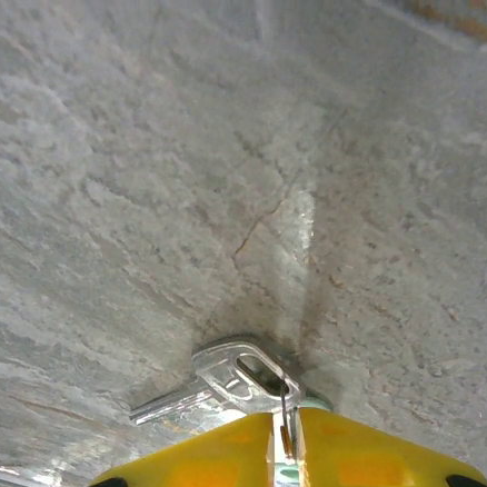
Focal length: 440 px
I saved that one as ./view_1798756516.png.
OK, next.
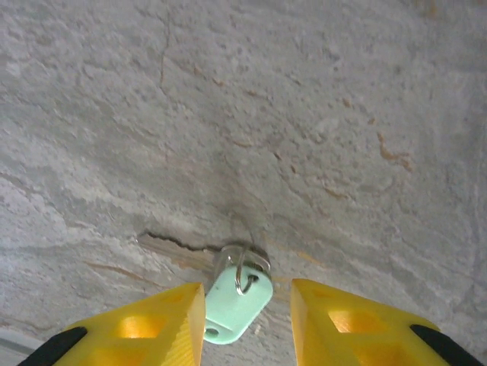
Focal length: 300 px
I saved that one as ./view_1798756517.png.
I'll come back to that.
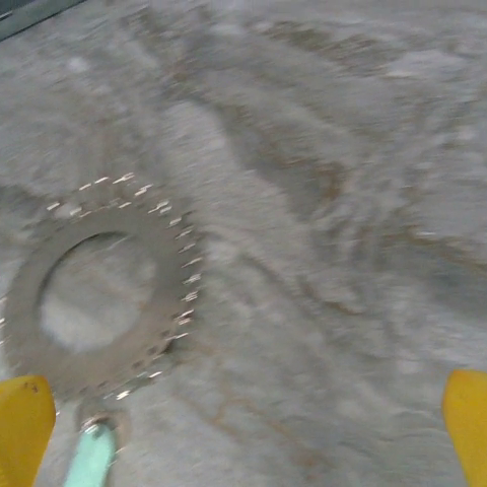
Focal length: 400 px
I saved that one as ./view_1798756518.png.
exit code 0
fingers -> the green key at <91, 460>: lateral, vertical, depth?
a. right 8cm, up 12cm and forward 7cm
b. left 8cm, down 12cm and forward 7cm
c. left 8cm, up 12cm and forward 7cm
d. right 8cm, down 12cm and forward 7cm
b.
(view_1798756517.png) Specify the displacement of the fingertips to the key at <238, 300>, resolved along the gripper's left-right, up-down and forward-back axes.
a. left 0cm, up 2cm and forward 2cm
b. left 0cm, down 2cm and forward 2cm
b.
